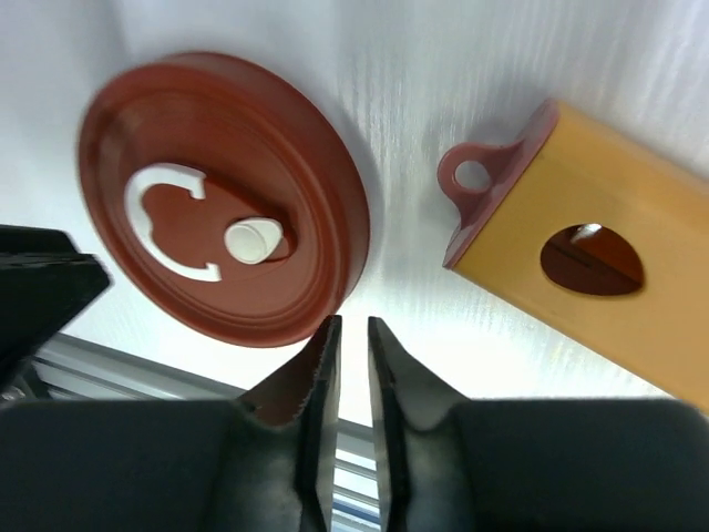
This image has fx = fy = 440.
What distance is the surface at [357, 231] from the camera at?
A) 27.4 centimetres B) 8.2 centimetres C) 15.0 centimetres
C

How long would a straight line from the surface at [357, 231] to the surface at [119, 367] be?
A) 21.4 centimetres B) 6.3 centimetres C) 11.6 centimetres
A

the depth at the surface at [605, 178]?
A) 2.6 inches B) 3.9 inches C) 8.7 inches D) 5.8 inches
B

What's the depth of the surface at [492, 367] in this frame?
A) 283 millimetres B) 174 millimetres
B

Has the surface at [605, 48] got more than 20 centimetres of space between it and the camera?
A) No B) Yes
A

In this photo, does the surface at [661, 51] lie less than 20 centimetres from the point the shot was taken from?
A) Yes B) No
A

